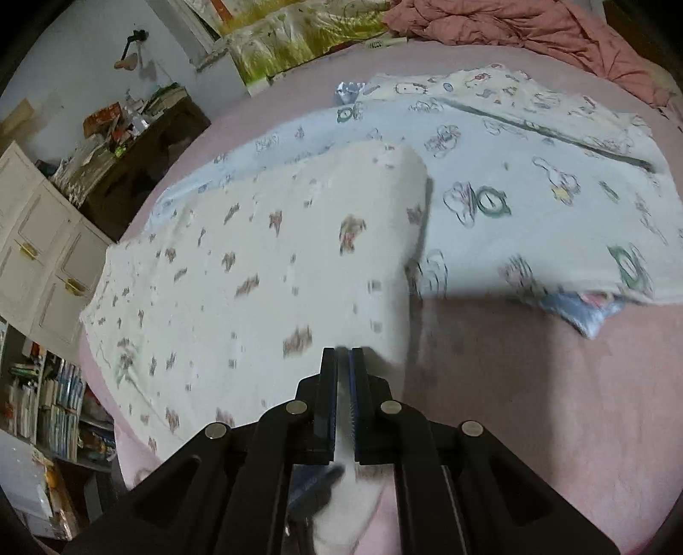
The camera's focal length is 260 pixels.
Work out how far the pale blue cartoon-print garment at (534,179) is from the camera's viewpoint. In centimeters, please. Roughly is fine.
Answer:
15 cm
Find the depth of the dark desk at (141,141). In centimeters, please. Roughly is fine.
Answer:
90 cm
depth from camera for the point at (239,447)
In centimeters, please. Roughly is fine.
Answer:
7 cm
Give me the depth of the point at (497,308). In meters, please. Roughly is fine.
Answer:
0.14 m
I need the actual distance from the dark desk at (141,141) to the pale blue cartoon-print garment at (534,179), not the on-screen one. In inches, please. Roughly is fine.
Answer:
61 in
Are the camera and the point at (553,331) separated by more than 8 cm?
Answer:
yes
